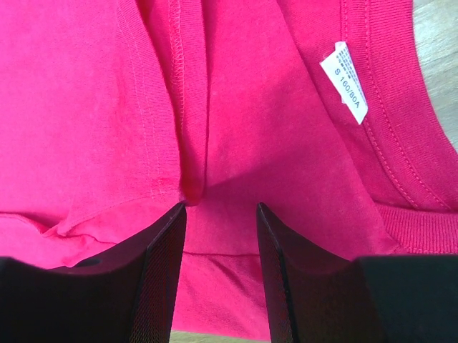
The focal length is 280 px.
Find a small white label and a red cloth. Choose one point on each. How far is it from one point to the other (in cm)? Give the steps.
Small white label: pixel (338, 66), depth ≈ 9.5 cm
Red cloth: pixel (145, 107), depth ≈ 15.4 cm
Gap in the image plane ≈ 8.3 cm
Depth gap = 15.4 - 9.5 = 5.9 cm
Distance = √(gap in the image plane² + depth gap²) = √(8.3² + 5.9²) = 10.2 cm
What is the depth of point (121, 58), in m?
0.16
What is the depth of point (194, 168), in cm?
15.5
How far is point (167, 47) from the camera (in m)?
0.14
